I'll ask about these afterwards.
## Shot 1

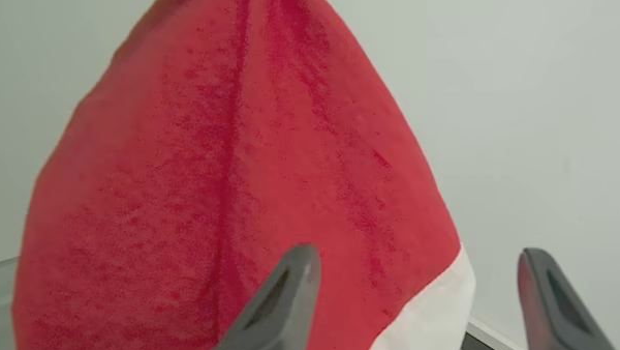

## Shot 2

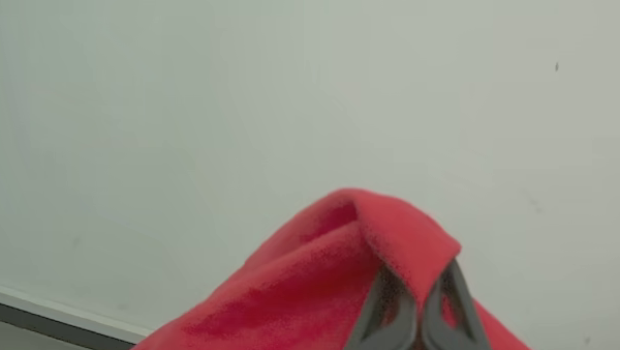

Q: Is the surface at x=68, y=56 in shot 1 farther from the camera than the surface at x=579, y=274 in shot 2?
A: Yes
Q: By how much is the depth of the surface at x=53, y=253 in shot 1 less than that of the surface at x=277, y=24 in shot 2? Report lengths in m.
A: 0.45 m
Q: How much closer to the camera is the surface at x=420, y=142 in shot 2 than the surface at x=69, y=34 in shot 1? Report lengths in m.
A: 0.12 m
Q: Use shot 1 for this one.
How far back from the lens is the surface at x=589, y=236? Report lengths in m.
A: ~0.62 m
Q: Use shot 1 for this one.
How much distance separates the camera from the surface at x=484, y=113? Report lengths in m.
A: ~0.71 m
